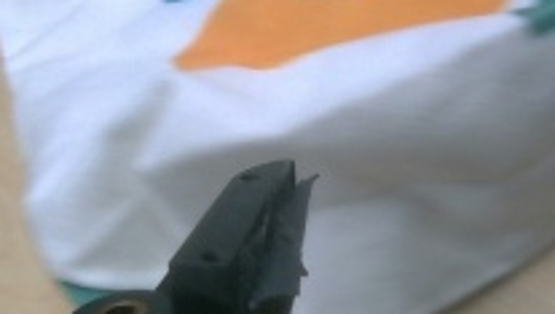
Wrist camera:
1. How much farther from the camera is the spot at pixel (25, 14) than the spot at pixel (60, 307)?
0.107 metres.
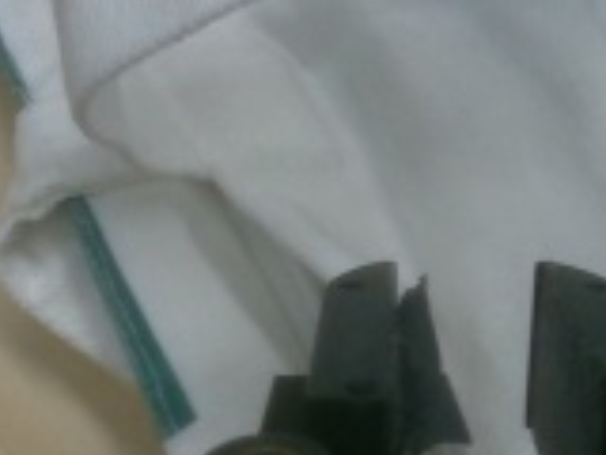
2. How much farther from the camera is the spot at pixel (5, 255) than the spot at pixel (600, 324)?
0.066 metres.
